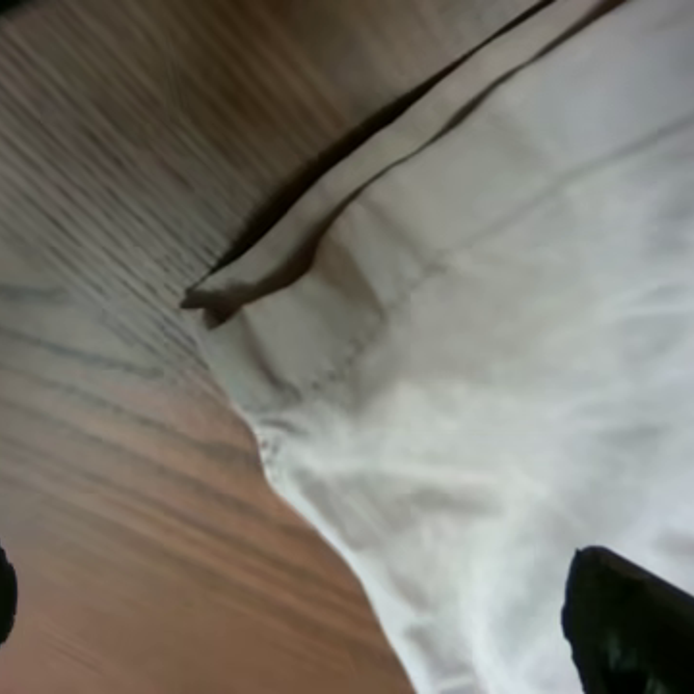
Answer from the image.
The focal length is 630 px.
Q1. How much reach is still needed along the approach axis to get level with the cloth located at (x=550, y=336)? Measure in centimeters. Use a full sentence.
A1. Along the gripper's pointing direction, the cloth located at (x=550, y=336) lies ahead of the fingertips by 7.6 cm.

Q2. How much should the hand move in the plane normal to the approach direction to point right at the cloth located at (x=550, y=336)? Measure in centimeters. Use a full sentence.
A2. In the plane at right angles to the fingers, the tool must move to align with the cloth located at (x=550, y=336) by 6.8 cm right and 0.4 cm up.

